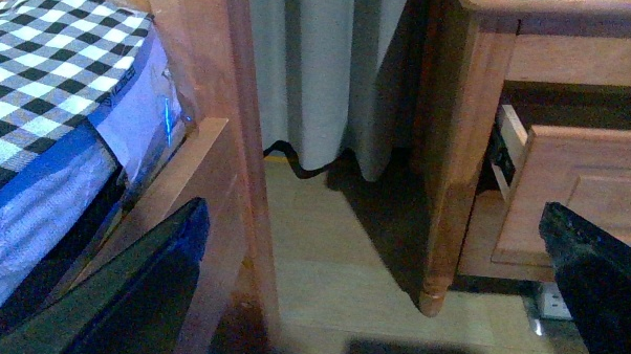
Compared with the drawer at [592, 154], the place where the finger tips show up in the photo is lower.
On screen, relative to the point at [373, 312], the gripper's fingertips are higher.
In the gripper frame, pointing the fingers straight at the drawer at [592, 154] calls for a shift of 216 mm right and 131 mm down.
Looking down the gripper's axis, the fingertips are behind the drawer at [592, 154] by 224 mm.
